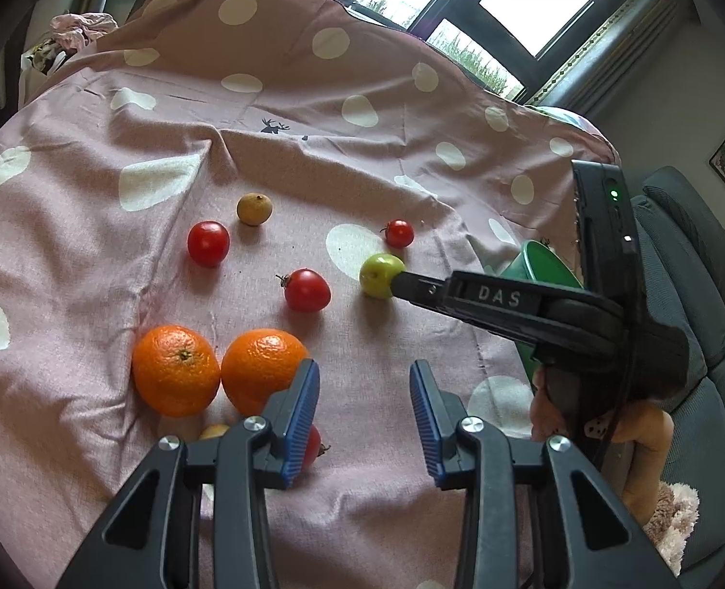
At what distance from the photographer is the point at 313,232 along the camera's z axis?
246mm

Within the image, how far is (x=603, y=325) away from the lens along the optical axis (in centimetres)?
8.0

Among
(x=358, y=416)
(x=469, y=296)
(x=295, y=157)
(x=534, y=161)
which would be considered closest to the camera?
(x=469, y=296)

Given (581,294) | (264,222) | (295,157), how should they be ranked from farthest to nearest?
(295,157)
(264,222)
(581,294)

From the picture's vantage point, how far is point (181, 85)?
27.2 cm

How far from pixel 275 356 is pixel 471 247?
251mm

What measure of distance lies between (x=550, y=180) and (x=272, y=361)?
715mm

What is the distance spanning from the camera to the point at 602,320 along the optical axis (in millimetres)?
80

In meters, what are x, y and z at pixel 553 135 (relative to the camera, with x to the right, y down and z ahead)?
(0.487, -0.407, 0.559)

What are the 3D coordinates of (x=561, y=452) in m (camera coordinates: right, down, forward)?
(0.055, 0.044, 0.060)

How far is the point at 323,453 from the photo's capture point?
140mm

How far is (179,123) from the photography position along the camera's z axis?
186 millimetres

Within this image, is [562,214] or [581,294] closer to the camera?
[581,294]

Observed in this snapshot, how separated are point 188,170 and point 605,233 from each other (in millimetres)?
248

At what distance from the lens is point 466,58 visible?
3.234 ft

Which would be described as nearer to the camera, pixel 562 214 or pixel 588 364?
pixel 588 364

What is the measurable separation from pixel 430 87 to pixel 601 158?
0.507 metres

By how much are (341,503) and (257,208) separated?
0.193 metres

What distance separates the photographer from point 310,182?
0.861 ft

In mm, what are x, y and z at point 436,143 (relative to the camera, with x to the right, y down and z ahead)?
(138, -286, 495)

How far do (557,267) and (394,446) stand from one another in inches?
12.64

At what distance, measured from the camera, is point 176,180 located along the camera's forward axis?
0.162 metres
